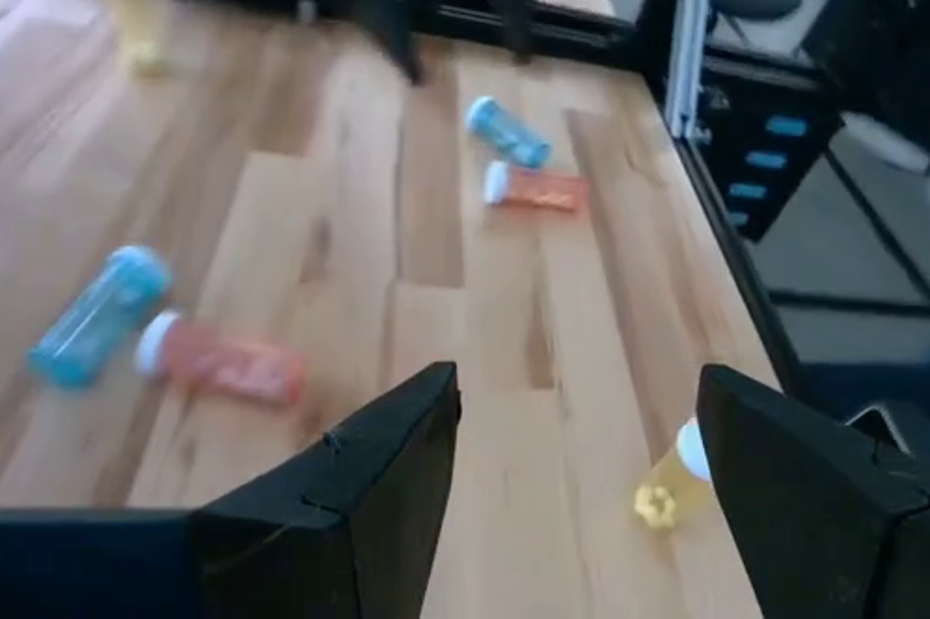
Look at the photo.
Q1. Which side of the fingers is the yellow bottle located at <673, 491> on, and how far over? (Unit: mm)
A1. right: 50

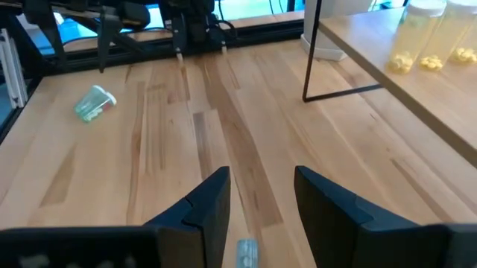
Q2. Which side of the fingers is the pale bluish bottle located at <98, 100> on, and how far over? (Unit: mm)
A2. left: 277

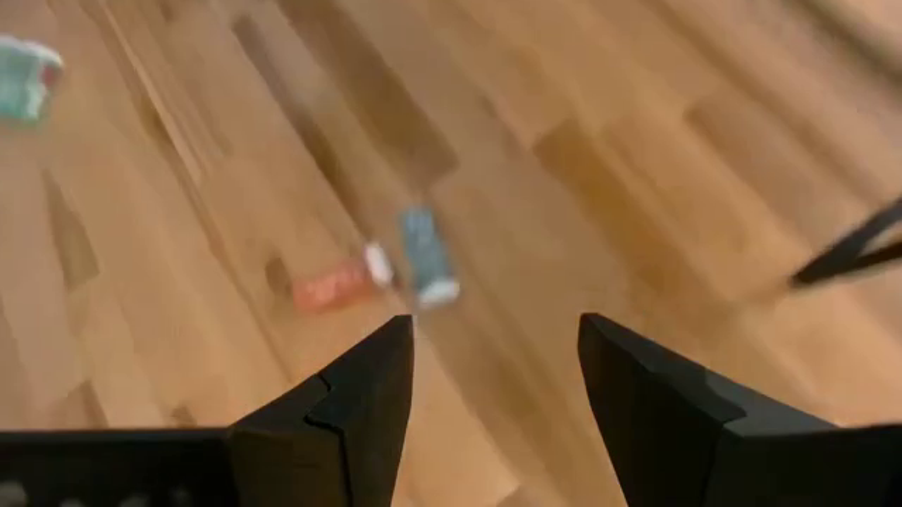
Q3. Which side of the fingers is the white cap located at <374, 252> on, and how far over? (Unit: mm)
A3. left: 68

